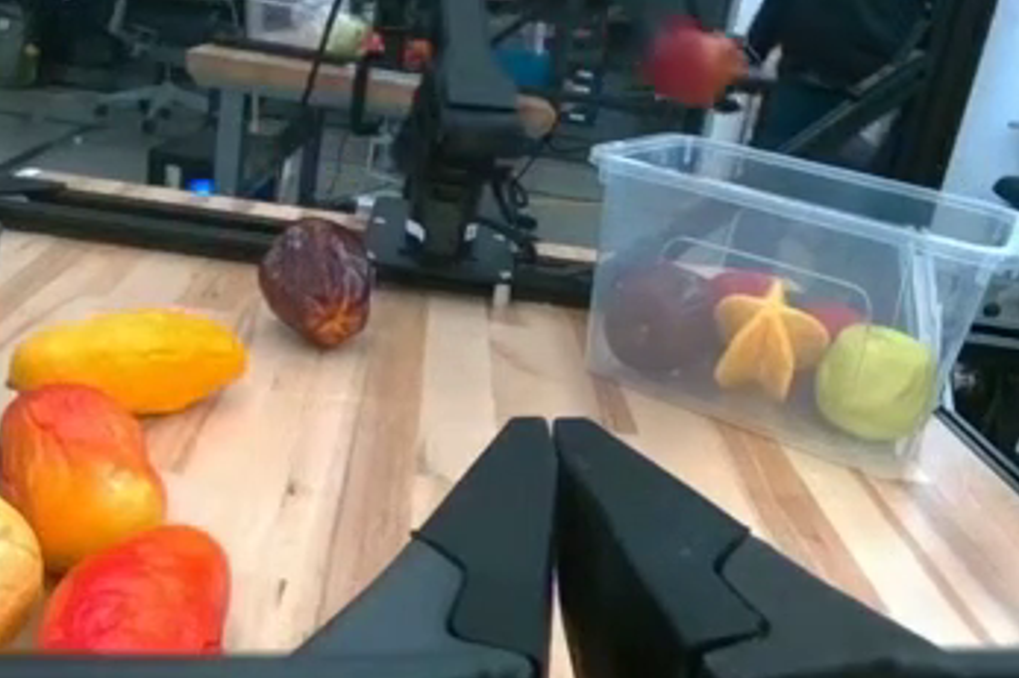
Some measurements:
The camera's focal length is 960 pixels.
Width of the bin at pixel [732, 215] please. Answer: 215 mm
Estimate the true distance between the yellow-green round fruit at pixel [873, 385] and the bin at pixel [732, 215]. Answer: 128 mm
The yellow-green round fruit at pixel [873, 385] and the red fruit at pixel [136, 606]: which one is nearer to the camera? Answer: The red fruit
